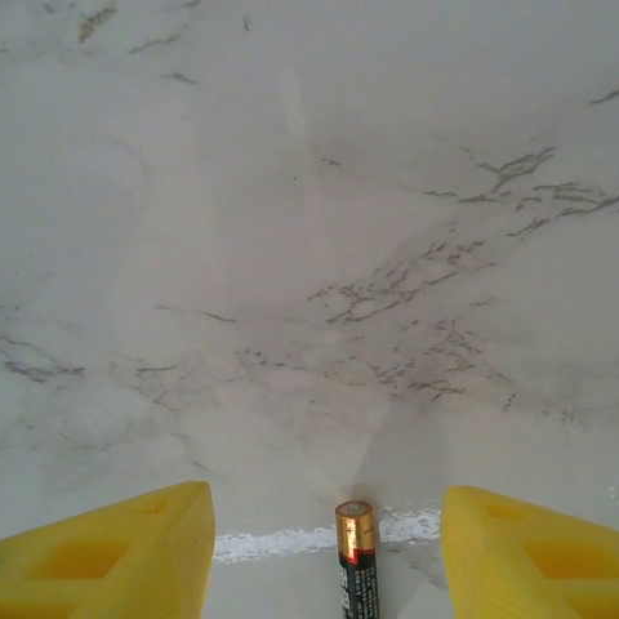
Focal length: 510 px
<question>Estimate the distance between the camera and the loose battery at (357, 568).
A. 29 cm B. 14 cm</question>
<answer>B. 14 cm</answer>
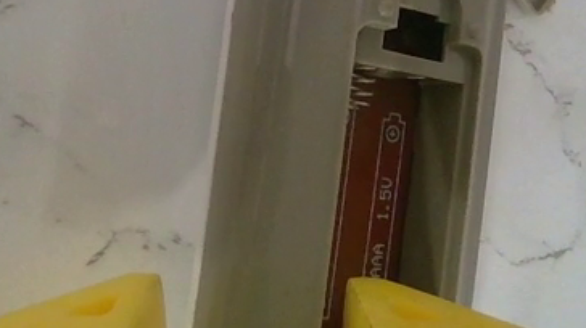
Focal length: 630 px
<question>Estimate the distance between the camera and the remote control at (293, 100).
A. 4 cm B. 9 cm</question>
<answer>B. 9 cm</answer>
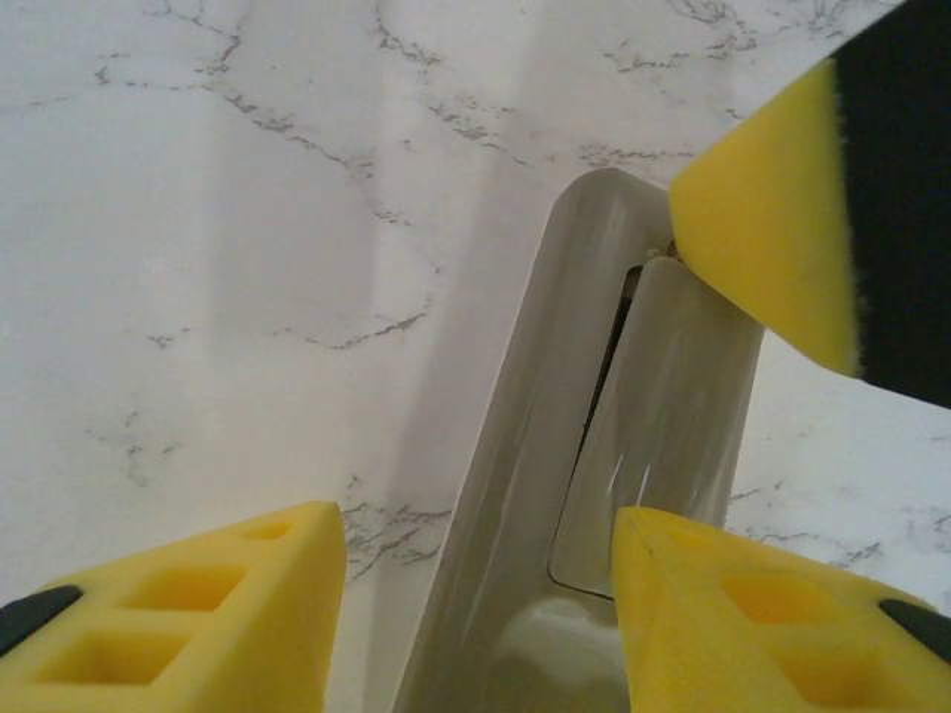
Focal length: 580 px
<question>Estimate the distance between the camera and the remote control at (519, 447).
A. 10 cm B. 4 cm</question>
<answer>A. 10 cm</answer>
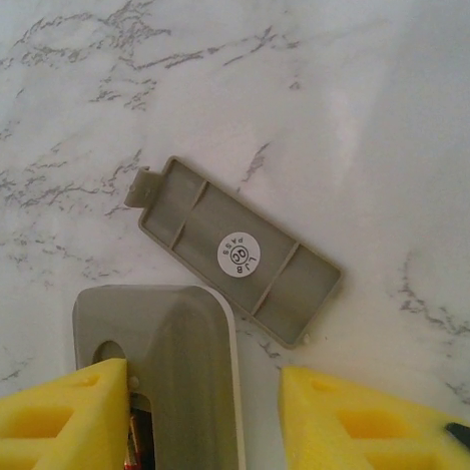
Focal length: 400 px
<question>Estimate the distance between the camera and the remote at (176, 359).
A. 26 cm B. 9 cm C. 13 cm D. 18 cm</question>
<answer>B. 9 cm</answer>
